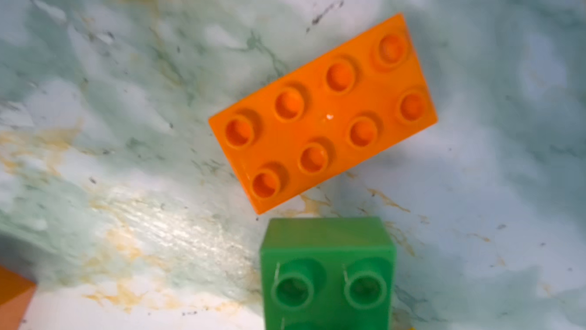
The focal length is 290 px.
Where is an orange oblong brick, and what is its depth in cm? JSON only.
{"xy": [352, 104], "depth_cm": 8.9}
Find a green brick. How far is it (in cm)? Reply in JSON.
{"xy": [326, 259], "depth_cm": 6.8}
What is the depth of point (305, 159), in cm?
9.1
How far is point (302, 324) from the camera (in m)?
0.072
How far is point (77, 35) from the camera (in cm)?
9.8
